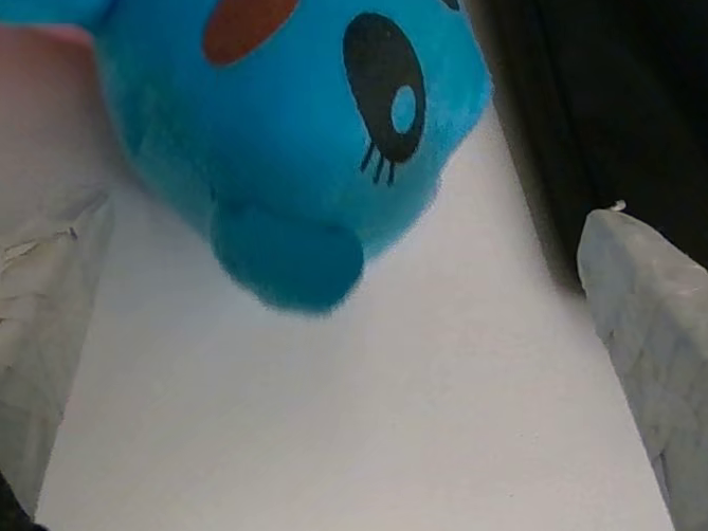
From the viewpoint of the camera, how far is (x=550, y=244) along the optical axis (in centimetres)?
32.0

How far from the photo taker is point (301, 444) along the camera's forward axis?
0.663ft

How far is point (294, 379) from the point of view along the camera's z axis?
20.8 centimetres

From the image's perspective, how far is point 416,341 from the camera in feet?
0.803

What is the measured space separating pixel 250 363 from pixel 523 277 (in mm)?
142

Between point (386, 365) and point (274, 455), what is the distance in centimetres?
5.3

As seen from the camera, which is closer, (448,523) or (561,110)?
(448,523)

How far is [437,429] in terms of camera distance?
23.7 centimetres

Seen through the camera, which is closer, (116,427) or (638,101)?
(116,427)

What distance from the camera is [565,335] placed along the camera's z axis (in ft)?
0.994

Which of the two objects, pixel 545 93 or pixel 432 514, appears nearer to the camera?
pixel 432 514

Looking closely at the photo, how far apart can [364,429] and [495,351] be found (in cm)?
7.5

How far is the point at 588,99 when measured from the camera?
0.296m

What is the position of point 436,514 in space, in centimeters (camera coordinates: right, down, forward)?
(2.5, 7.9, 22.5)

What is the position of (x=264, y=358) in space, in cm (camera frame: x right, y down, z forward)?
(-2.7, 2.7, 20.3)

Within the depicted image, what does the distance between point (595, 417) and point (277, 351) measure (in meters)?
0.155

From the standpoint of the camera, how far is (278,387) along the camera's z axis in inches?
8.01
